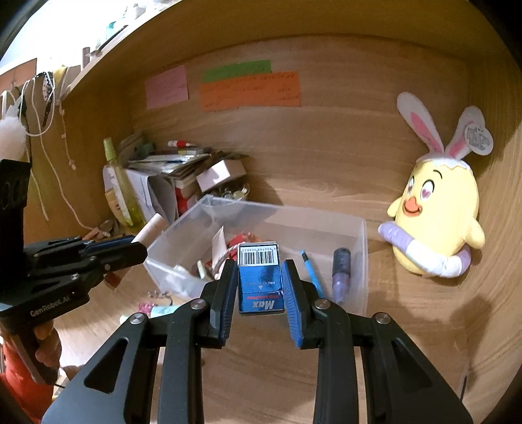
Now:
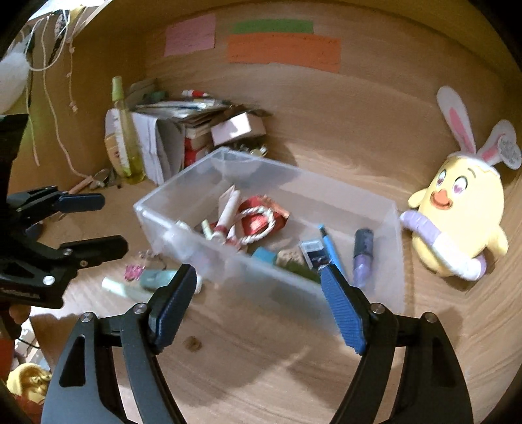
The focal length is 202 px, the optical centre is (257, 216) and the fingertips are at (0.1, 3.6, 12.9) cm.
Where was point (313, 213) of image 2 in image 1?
[296, 241]
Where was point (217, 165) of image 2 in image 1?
[206, 210]
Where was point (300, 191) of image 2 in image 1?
[283, 222]
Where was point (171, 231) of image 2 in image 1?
[172, 274]
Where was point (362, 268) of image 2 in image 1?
[339, 285]
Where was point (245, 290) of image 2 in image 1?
[237, 314]
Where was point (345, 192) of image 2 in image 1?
[317, 219]
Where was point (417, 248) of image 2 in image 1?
[397, 256]
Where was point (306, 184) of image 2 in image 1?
[286, 216]
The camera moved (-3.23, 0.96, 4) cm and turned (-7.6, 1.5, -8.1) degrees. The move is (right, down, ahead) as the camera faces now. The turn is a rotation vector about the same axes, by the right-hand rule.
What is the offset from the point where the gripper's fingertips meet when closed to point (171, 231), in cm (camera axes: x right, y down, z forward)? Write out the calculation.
Match in image 1: (172, 274)
Lens distortion: small
Without the rotation = (172, 274) rotated by (7.6, -1.5, 8.1) degrees = (163, 234)
Shift in x = 163 - 171 = -8 px, too small to triangulate
Depth ~ 17.2 cm
Right of the camera ~ -7.8 cm
Down from the camera ~ 1.4 cm
From the fingertips = (right, down, depth) - fingertips = (-7.8, 1.4, 17.2) - (0.1, 3.6, 12.9) = (-7.9, -2.2, 4.3) cm
Is that point where the fingertips would close? no
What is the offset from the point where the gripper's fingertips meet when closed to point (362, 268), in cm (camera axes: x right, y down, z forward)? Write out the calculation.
Match in image 1: (339, 285)
Lens distortion: too large to triangulate
Depth ~ 20.1 cm
Right of the camera ~ 11.9 cm
Down from the camera ~ 5.9 cm
From the fingertips = (right, down, depth) - fingertips = (11.9, 5.9, 20.1) - (0.1, 3.6, 12.9) = (11.8, 2.3, 7.2) cm
Is that point where the fingertips would close? no
